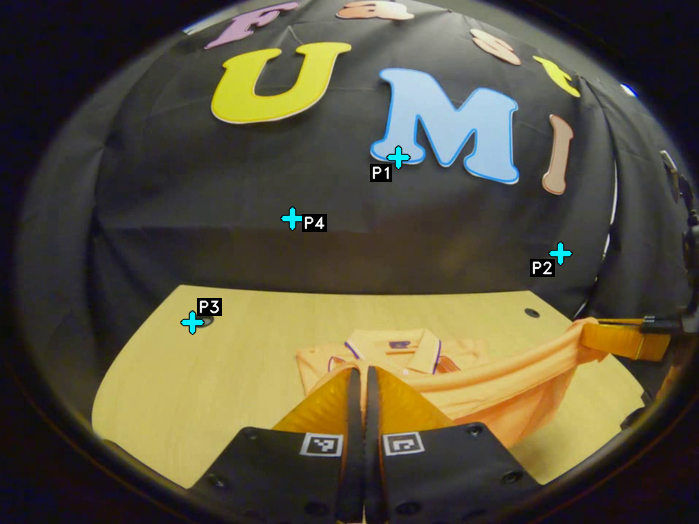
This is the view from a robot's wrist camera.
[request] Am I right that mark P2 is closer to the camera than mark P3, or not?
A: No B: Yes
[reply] A
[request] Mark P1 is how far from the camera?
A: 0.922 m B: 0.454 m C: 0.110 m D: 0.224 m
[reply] B
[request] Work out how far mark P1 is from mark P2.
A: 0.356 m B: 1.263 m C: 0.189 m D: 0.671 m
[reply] D
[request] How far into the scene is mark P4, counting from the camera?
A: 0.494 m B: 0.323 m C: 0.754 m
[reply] A
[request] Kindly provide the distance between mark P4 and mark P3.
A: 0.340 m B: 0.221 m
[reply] A
